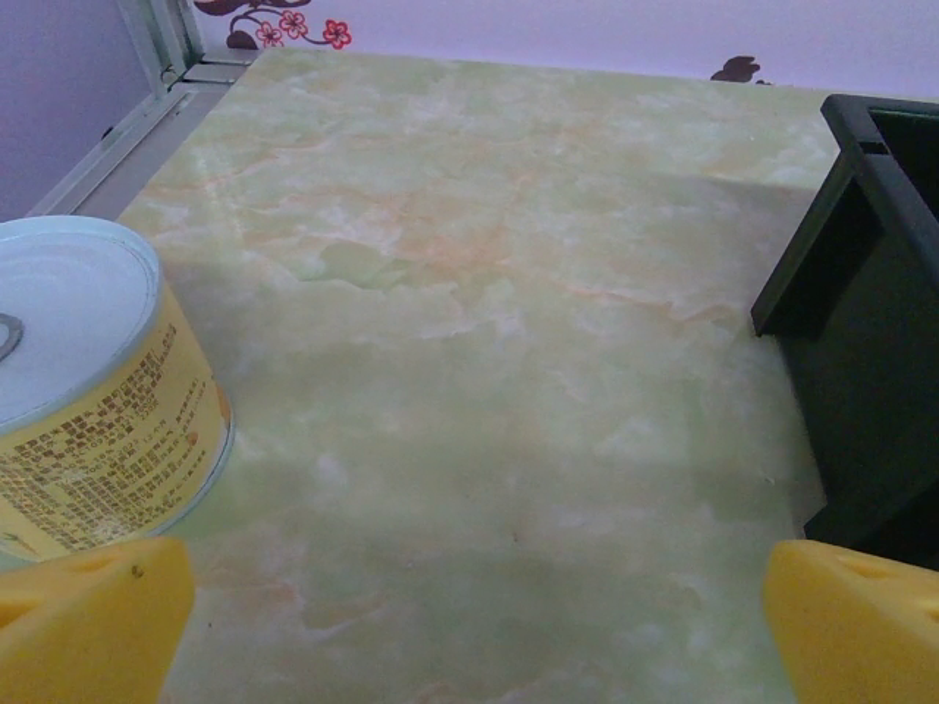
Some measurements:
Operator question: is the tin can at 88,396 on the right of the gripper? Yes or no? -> No
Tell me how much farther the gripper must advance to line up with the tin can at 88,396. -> 3 centimeters
